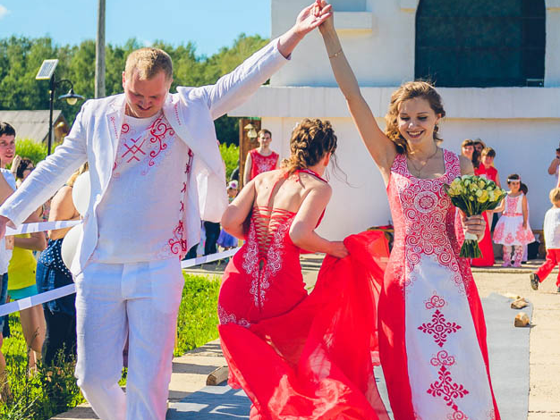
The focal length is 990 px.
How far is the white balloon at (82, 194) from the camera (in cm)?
623.8
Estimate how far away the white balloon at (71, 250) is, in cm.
642.6
